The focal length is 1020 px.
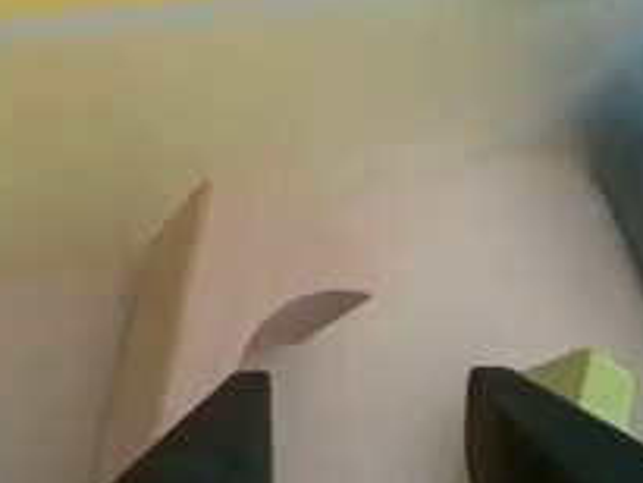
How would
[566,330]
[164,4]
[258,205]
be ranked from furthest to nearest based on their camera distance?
[566,330] > [258,205] > [164,4]

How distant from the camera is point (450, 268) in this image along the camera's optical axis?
201 mm

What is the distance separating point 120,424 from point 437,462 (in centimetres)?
6.3

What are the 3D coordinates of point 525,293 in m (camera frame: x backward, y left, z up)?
(-0.207, -0.040, -0.010)

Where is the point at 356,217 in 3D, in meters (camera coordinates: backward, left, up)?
(-0.196, -0.006, 0.004)

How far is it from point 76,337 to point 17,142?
0.044 metres

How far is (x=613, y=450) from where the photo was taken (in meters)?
0.085

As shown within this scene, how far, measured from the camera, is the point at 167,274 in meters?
0.152

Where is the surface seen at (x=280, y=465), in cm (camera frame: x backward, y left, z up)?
(-17.2, 0.7, -3.8)

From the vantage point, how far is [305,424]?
17.6 centimetres

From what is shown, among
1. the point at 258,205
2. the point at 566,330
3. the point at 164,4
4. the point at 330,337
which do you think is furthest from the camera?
the point at 566,330

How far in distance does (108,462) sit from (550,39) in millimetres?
101

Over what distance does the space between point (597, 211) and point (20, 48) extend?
0.146m

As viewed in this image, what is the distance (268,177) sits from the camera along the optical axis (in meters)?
0.182

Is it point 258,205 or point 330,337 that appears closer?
point 258,205

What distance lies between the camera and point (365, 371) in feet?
0.607

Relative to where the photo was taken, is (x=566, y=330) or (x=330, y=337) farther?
(x=566, y=330)

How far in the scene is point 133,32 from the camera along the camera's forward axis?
116 mm

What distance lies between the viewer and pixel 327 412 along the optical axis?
179 mm

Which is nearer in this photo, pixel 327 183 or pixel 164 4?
pixel 164 4

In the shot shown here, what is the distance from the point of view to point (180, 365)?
13.8 cm

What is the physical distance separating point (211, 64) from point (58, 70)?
0.076ft
